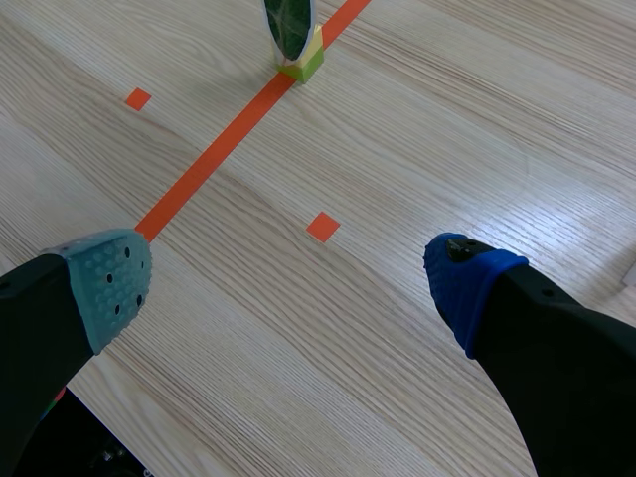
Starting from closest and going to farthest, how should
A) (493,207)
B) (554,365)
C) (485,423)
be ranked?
1. (554,365)
2. (485,423)
3. (493,207)

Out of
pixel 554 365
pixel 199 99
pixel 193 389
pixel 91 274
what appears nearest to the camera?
pixel 554 365

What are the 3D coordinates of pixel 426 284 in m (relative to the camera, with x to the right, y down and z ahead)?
(0.076, 0.036, 0.289)

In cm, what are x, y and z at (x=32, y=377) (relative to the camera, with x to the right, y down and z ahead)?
(-5.9, 2.9, 7.8)

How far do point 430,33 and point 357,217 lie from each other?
19.9cm

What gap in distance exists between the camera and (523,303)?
0.08m

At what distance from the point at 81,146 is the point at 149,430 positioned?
0.25 meters

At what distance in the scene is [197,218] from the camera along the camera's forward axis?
31.9cm

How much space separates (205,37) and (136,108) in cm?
10.0

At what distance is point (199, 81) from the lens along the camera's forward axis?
0.36 meters

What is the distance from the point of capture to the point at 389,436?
25.7 centimetres

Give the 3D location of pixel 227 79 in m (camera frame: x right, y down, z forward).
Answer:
(-0.091, -0.147, 0.363)

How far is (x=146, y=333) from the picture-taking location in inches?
11.48

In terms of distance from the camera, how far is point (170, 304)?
0.976ft

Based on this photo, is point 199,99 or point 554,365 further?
point 199,99

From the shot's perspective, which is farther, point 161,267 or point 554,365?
point 161,267

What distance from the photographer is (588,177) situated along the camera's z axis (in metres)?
0.31

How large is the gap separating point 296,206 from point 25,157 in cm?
25.9

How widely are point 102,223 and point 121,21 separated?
0.23 m

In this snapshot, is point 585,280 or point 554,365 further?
point 585,280

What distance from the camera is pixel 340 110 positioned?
343 mm

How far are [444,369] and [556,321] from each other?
21.5cm

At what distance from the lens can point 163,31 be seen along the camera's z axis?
390 mm
